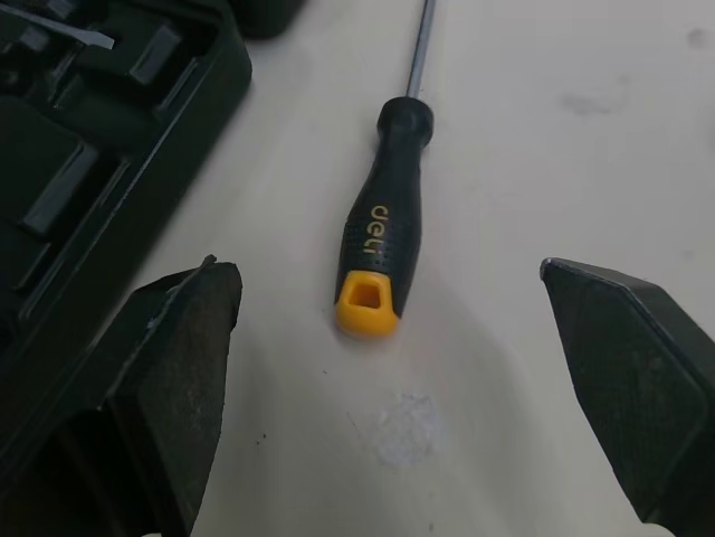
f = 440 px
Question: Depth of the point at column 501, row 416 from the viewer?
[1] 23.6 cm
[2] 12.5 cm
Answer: [2] 12.5 cm

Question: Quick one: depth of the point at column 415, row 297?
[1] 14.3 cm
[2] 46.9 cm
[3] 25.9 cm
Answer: [1] 14.3 cm

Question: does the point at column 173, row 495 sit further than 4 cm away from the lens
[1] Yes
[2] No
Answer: [1] Yes

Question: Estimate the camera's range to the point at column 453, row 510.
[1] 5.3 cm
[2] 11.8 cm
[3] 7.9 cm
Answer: [2] 11.8 cm

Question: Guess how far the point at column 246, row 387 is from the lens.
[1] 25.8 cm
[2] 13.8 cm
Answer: [2] 13.8 cm

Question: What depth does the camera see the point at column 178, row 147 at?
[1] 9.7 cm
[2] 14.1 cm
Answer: [2] 14.1 cm

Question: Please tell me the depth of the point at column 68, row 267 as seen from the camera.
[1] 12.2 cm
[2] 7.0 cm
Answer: [1] 12.2 cm

